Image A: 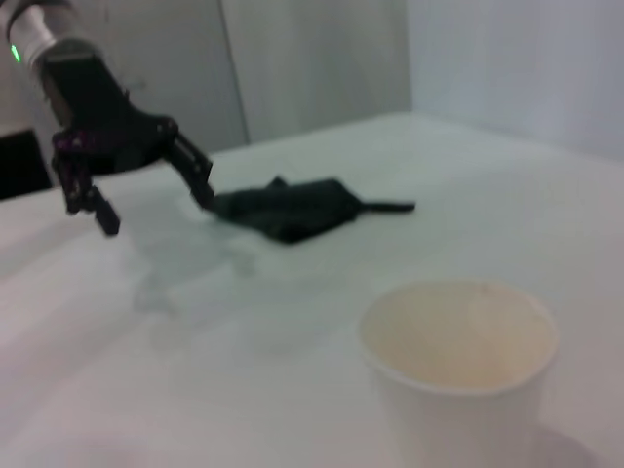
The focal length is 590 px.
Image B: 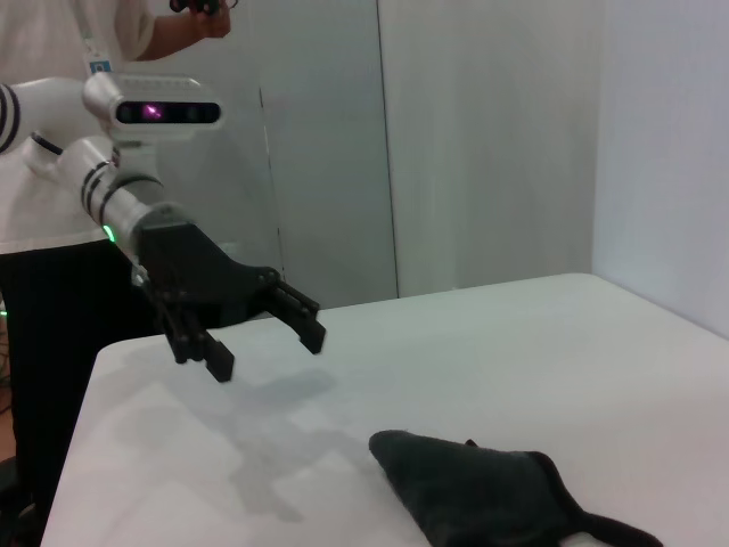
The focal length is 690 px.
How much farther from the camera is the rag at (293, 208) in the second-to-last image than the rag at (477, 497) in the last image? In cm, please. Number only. 9.5
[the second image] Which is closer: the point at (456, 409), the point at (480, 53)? point at (456, 409)
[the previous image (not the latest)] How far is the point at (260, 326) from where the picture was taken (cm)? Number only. 39.8
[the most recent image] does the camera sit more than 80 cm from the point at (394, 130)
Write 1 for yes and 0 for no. 1
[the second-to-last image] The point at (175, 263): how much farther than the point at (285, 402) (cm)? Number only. 18.2
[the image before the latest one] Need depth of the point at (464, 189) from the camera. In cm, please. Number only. 59.7
